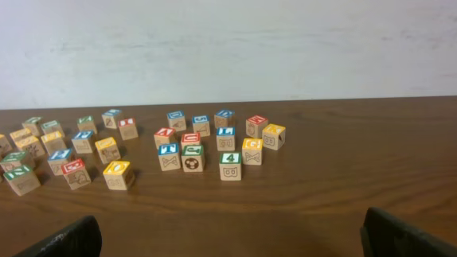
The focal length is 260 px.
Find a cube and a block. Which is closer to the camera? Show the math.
Cube: pixel (273, 132), depth ≈ 42.7 cm
Block: pixel (118, 173), depth ≈ 35.6 cm
Depths: 35.6 < 42.7
Answer: block
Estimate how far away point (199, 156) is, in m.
0.39
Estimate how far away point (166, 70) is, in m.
0.59
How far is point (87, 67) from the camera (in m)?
0.60
